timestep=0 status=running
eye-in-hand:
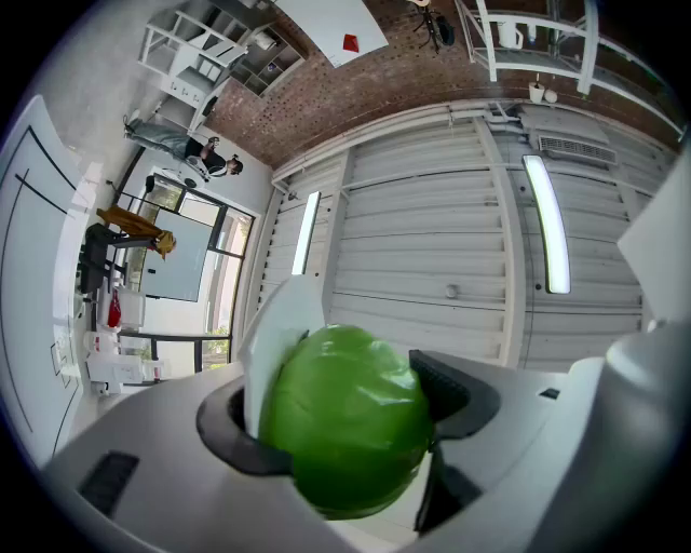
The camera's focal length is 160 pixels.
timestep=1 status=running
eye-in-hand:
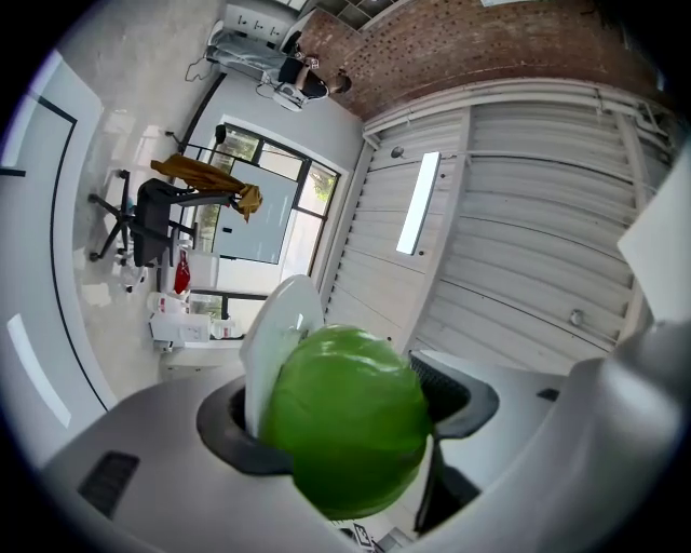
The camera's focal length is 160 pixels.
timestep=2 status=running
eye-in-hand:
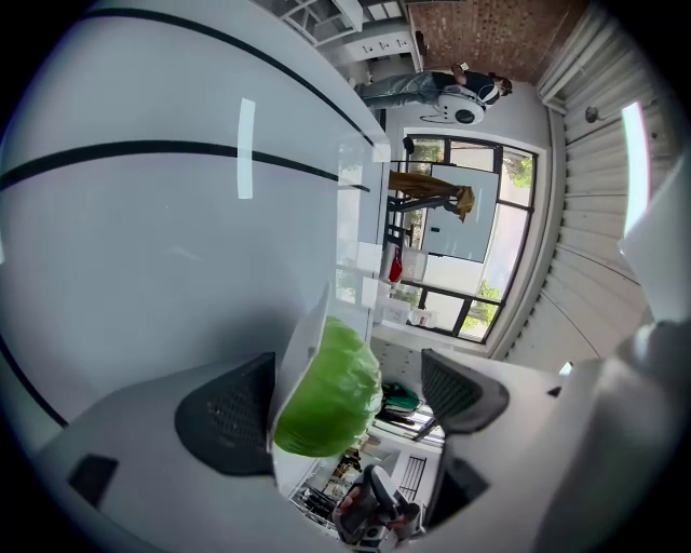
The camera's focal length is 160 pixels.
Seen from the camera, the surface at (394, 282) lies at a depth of 1.99 m.
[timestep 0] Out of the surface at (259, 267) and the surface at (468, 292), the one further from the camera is the surface at (259, 267).
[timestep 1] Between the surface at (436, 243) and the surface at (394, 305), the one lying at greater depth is the surface at (394, 305).
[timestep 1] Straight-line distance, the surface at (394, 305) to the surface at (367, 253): 0.93 m.
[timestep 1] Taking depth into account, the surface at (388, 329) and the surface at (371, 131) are 3.17 m apart.
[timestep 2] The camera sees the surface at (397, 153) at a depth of 2.10 m.
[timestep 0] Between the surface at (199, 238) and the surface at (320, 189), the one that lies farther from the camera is the surface at (320, 189).
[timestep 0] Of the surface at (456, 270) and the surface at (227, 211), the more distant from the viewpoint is the surface at (227, 211).
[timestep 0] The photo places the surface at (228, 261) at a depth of 2.87 m.
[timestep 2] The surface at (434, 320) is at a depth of 2.39 m.
